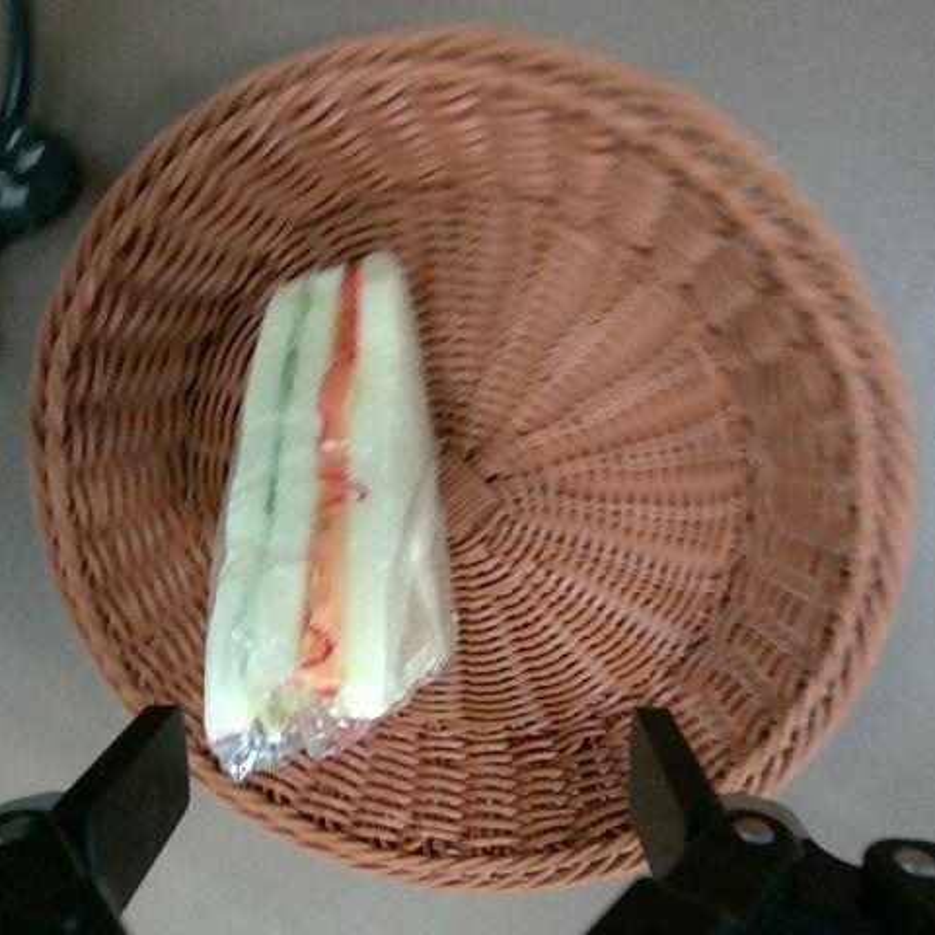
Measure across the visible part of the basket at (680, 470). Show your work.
Actual size ≈ 28.7 cm
Edge pixels: (154, 141), (787, 775)
Size in pixels = sqrt((787 - 154)^2 + (775 - 141)^2) = 896 px
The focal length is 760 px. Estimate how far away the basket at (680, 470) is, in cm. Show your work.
Distance = focal length * actual size / size in pixels = 760 * 28.7 / 896 = 24.3 cm
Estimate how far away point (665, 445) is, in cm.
26.8
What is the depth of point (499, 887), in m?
0.284
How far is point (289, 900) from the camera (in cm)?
38.1
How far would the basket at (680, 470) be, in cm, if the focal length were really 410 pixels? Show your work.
Distance = focal length * actual size / size in pixels = 410 * 28.7 / 896 = 13.1 cm
